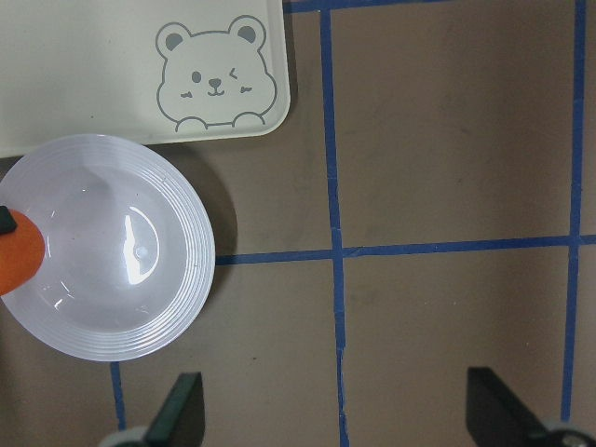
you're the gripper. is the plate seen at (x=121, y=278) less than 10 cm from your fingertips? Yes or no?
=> no
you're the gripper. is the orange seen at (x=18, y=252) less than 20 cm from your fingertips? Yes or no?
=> no
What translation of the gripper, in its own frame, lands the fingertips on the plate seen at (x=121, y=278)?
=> left by 19.7 cm / down by 3.1 cm / forward by 28.4 cm
